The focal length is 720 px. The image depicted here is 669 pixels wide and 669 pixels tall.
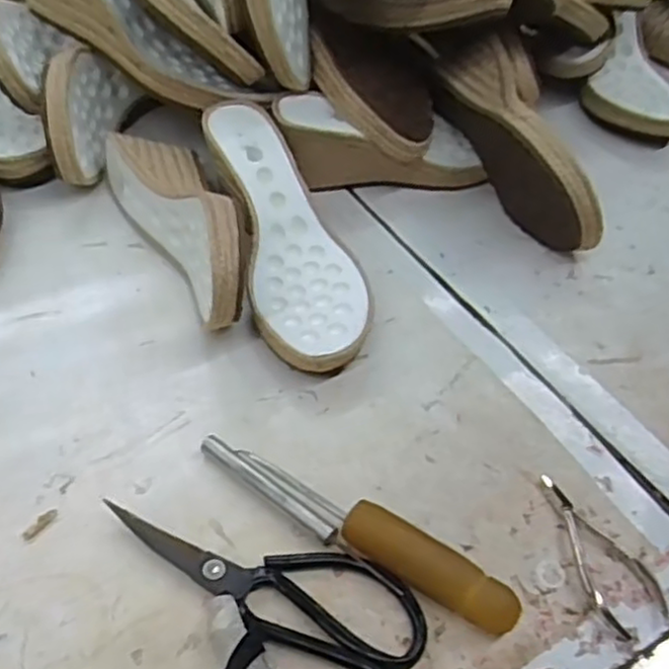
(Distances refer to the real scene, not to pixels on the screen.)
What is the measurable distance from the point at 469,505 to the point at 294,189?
0.888ft

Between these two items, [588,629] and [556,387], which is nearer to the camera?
[588,629]

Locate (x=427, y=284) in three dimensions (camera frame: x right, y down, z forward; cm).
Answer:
(7.3, -3.5, 56.5)

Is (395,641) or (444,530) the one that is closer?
(395,641)

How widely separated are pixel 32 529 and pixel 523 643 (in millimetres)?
284

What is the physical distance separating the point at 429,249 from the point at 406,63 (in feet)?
0.55

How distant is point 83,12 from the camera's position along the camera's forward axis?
1.960 ft

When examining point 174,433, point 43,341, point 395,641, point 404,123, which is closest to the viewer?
point 395,641

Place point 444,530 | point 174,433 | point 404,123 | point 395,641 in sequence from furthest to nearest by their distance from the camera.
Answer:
point 404,123, point 174,433, point 444,530, point 395,641

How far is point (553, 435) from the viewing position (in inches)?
18.36

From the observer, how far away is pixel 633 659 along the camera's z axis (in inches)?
14.63

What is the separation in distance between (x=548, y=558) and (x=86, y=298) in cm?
36.6

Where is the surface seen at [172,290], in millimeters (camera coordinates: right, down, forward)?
(-119, -29, 542)

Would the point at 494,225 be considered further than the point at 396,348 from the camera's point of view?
Yes

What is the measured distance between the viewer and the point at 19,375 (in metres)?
0.48

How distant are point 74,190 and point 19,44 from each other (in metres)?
0.12

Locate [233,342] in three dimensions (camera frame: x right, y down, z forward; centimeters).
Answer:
(-7.1, 0.9, 51.0)

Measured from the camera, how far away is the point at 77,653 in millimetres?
357

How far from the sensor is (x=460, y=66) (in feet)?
2.10

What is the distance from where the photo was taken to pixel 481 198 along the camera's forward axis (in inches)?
24.87

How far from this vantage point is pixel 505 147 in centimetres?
57.6

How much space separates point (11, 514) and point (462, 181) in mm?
439

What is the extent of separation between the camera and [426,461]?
0.45 m
